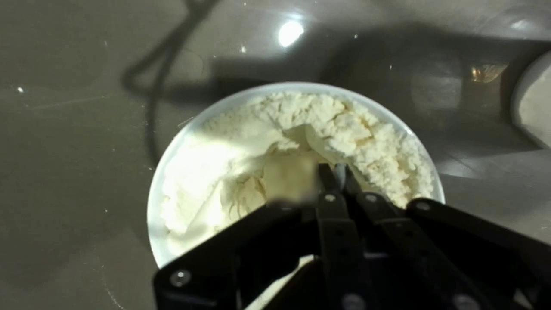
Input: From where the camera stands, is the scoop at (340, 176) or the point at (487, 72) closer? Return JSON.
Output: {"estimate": "scoop at (340, 176)"}
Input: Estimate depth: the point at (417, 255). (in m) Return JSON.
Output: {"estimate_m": 0.087}
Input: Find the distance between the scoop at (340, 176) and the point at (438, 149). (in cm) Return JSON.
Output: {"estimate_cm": 11.7}
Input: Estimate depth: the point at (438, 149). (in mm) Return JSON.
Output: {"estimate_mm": 232}
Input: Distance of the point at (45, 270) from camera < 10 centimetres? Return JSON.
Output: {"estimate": false}
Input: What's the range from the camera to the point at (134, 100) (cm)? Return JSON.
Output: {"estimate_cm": 23.2}
